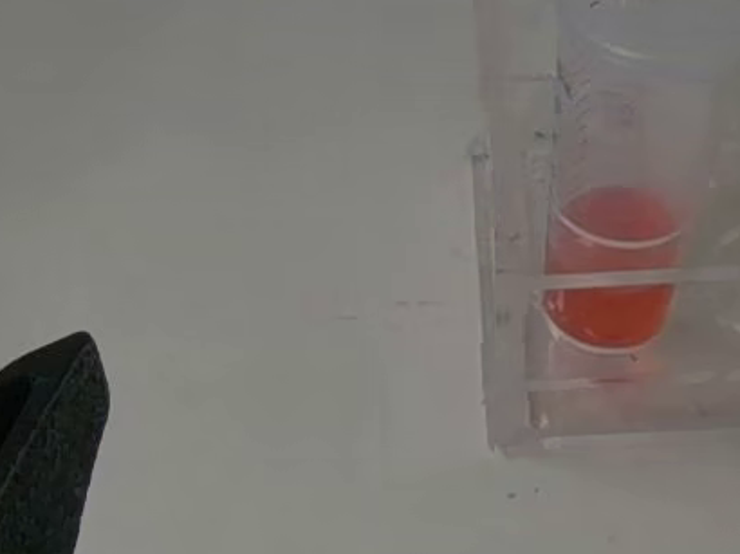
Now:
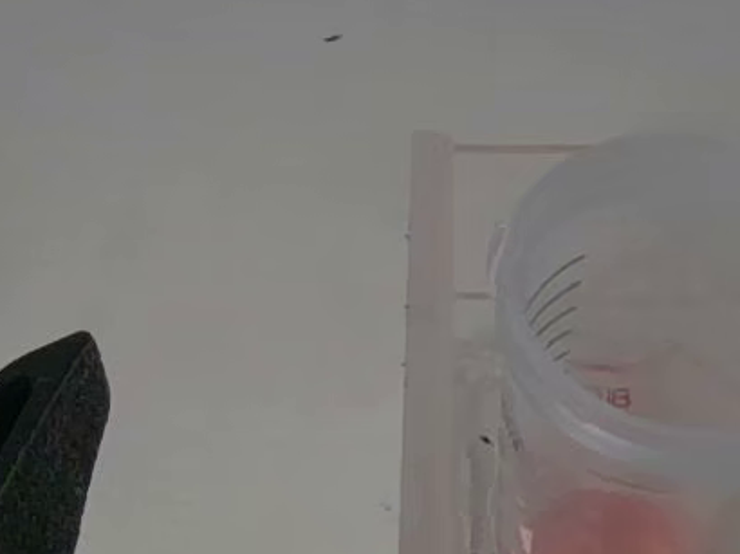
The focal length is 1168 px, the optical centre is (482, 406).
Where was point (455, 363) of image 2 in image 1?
[502, 137]
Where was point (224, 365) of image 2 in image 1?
[325, 150]
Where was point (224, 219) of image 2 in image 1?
[312, 44]
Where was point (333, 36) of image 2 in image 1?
out of view
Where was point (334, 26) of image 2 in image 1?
out of view
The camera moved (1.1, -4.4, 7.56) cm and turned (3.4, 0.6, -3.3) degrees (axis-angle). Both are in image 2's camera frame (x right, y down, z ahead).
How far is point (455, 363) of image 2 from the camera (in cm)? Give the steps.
Same point in image 1: (502, 137)
Lens distortion: small
Without the rotation = (502, 137) rotated by (-3.4, -0.6, 3.3) degrees = (503, 210)
Parallax in y = 210 − 363 = -153 px
Pixels from centre = 210 − 406 = -196 px
Depth = (focal length × move down − pixels from centre × move ahead) / parallax = (1168 × (-4.4) − (-196) × 7.56) / (-153) = (-5139.2 − (-1481.76)) / (-153) = -3657.44 / (-153) = 23.9 cm
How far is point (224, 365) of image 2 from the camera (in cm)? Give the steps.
Same point in image 1: (325, 150)
Lens distortion: small
Without the rotation = (325, 150) rotated by (-3.4, -0.6, 3.3) degrees = (327, 213)
Parallax in y = 213 − 365 = -152 px
Pixels from centre = 213 − 406 = -193 px
Depth = (focal length × move down − pixels from centre × move ahead) / parallax = (1168 × (-4.4) − (-193) × 7.56) / (-152) = (-5139.2 − (-1459.08)) / (-152) = -3680.12 / (-152) = 24.2 cm
